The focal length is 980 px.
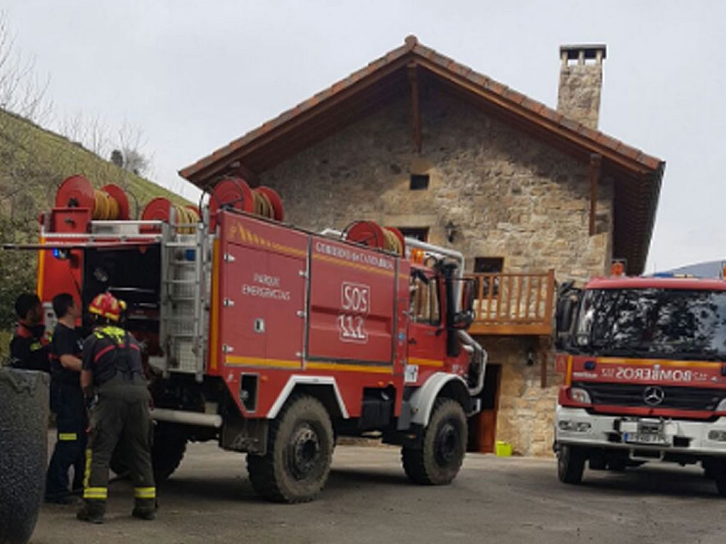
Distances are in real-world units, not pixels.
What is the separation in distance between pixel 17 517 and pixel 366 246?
540 cm

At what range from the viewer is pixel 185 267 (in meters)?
7.65

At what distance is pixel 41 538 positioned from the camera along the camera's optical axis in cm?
602

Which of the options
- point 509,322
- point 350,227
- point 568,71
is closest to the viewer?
point 350,227

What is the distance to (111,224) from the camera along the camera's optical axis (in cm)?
810

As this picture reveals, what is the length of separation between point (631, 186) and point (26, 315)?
1322 cm

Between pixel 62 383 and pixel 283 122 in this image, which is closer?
pixel 62 383

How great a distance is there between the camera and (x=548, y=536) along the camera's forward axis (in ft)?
24.6

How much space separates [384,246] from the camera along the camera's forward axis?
10120mm

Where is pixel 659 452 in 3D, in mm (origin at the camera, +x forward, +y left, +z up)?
(10501, -3117, -1908)

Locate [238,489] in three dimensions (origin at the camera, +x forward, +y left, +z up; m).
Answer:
(9.28, 1.18, -2.07)

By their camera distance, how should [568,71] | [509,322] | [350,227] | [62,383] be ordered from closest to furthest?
[62,383] < [350,227] < [509,322] < [568,71]

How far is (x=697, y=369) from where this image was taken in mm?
10495

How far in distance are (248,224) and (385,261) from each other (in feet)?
7.27

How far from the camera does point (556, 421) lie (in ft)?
36.5

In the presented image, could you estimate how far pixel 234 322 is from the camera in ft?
25.1

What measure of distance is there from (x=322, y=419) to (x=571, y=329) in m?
3.86

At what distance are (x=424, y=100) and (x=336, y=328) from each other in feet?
37.5

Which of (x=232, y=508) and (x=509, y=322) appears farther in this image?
(x=509, y=322)

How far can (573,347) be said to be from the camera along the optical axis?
11.2 metres

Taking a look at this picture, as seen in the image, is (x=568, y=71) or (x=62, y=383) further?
(x=568, y=71)

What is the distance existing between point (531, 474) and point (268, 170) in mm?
9690

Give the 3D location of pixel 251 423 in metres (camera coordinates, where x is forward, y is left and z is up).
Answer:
(7.90, 0.90, -1.22)
